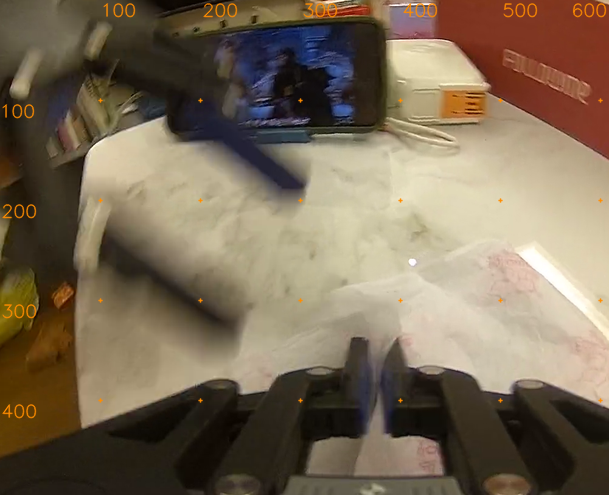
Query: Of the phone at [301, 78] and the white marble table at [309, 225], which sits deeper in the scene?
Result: The phone is further.
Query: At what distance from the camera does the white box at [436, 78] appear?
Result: The depth is 28.4 cm.
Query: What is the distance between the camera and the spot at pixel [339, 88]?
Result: It's about 28.4 cm away.
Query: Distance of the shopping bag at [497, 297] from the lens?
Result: I'd estimate 16.9 cm.
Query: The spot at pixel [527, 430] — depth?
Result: It's roughly 7.2 cm from the lens.
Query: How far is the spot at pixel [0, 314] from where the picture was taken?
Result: It's 114.7 cm away.
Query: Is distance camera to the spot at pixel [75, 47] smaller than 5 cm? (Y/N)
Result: N
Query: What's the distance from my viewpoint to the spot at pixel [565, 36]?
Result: That's 24.8 cm.
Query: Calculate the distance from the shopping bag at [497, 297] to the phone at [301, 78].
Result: About 19.6 cm apart.
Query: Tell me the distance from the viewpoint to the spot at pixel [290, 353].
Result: I'd estimate 17.5 cm.
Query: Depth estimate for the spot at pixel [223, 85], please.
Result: 18.3 cm or so.
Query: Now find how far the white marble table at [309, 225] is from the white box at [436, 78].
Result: 14.1 cm
